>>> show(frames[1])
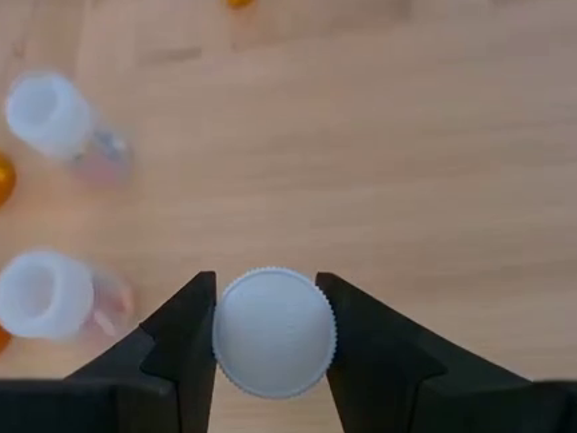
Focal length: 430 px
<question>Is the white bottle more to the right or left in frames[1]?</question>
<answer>left</answer>
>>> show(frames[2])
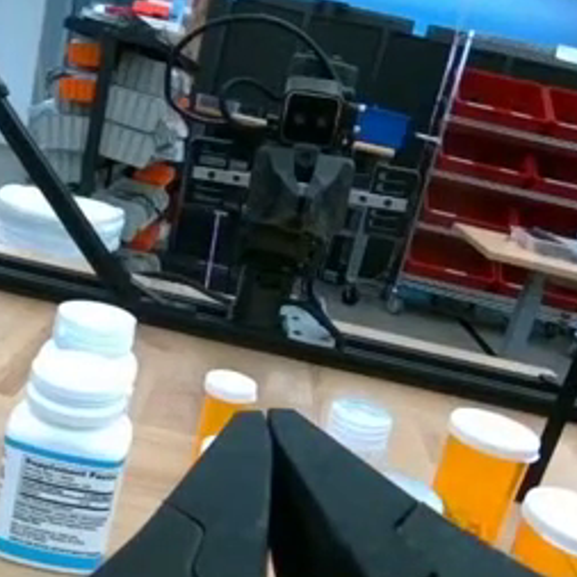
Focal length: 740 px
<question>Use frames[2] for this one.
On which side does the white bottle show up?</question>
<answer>left</answer>
